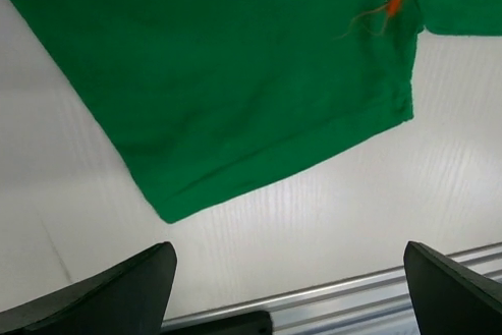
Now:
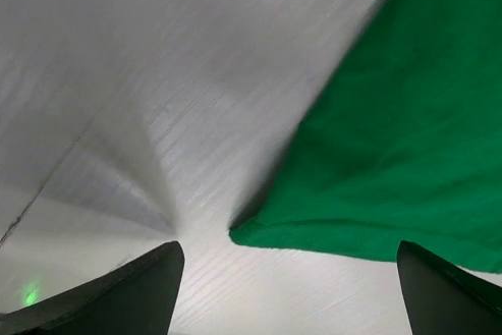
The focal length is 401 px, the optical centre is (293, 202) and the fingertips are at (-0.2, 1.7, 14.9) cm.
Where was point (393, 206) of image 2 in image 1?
[234, 141]
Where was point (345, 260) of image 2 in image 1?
[263, 190]
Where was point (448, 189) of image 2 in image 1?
[255, 105]
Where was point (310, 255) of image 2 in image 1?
[232, 202]
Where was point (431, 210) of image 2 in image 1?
[266, 123]
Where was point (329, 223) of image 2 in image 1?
[205, 178]
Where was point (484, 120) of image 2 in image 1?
[203, 59]
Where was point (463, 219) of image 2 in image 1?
[303, 110]
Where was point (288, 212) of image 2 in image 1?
[162, 191]
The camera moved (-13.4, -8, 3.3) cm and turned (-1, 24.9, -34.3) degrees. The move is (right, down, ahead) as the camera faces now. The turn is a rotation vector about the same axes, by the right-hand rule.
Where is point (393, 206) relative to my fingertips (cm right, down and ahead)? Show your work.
In image 1: (234, 141)
Lens distortion: small
Without the rotation = (234, 141) rotated by (1, -24.9, 34.3) degrees = (101, 42)
Disparity in x = 101 − 393 = -292 px
Pixels from centre = 101 − 293 = -192 px
Depth = (focal length × move right − pixels from centre × move ahead) / disparity = (401 × (-13.4) − (-192) × 3.3) / (-292) = (-5373.4 − (-633.6)) / (-292) = -4739.8 / (-292) = 16.2 cm
Right of the camera = (x − centre x) × depth / focal length = (393 − 293) × 16.2 / 401 = 4.0 cm
Down from the camera = (y − centre y) × depth / focal length = (206 − 202) × 16.2 / 401 = 0.2 cm
Offset = (right, down, depth) − fingertips = (4.0, 0.2, 16.2) − (-0.2, 1.7, 14.9) = (4.2, -1.5, 1.3) cm
Between the fingers? no
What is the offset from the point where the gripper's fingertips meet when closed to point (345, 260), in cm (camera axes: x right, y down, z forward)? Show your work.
In image 1: (263, 190)
Lens distortion: small
Without the rotation = (263, 190) rotated by (1, -24.9, 34.3) degrees = (98, 109)
Disparity in x = 98 − 345 = -247 px
Pixels from centre = 98 − 293 = -195 px
Depth = (focal length × move right − pixels from centre × move ahead) / disparity = (401 × (-13.4) − (-195) × 3.3) / (-247) = (-5373.4 − (-643.5)) / (-247) = -4729.9 / (-247) = 19.1 cm
Right of the camera = (x − centre x) × depth / focal length = (345 − 293) × 19.1 / 401 = 2.5 cm
Down from the camera = (y − centre y) × depth / focal length = (260 − 202) × 19.1 / 401 = 2.8 cm
Offset = (right, down, depth) − fingertips = (2.5, 2.8, 19.1) − (-0.2, 1.7, 14.9) = (2.7, 1.1, 4.2) cm
Between the fingers? no
